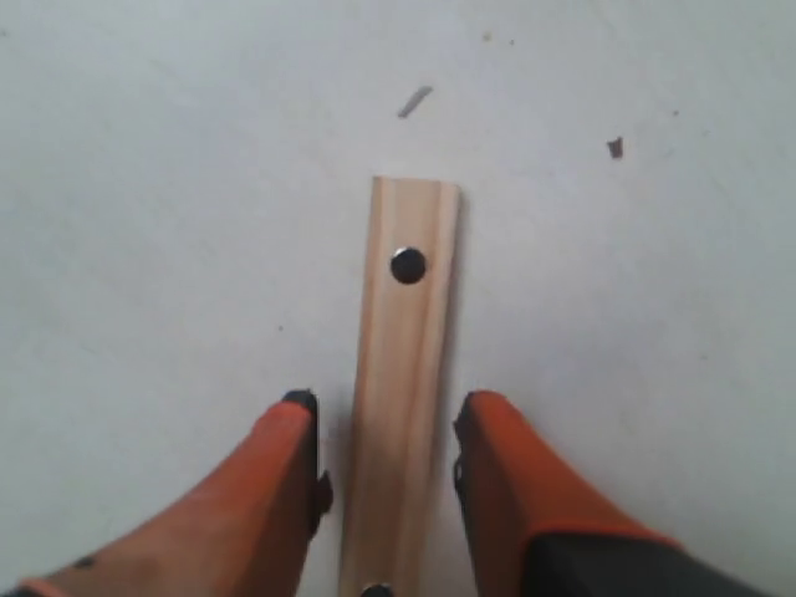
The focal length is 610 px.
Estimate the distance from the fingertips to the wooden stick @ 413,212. It measures 44 mm.
